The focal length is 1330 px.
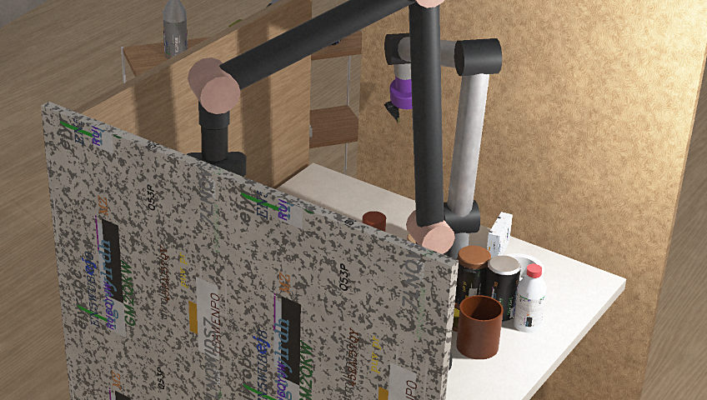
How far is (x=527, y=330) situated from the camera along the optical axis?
2.63 metres

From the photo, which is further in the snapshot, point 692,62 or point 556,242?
point 556,242

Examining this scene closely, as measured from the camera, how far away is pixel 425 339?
203.7 cm

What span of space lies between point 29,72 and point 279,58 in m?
3.48

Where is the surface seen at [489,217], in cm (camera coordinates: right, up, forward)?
(33.0, -4.1, 321.5)

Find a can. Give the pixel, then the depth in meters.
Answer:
(503, 282), 2.603 meters

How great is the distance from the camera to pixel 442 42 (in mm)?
2662

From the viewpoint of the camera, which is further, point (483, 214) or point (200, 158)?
point (483, 214)

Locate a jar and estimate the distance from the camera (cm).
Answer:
(471, 272), 264.5 cm

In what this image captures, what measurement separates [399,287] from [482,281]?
0.67 m

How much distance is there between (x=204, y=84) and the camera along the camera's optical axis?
2197 mm

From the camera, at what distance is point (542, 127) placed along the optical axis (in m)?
3.02

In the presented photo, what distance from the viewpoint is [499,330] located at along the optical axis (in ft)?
8.35

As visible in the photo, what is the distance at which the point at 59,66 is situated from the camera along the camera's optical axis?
18.176 ft

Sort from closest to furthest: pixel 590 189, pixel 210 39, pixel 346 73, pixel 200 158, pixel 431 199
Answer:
pixel 200 158 → pixel 431 199 → pixel 210 39 → pixel 590 189 → pixel 346 73

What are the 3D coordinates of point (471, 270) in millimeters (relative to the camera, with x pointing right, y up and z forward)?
(235, -140, 2646)

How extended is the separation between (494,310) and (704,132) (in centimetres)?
293.5

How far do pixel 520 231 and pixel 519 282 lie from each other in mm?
589

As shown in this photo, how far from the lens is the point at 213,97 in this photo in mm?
2213
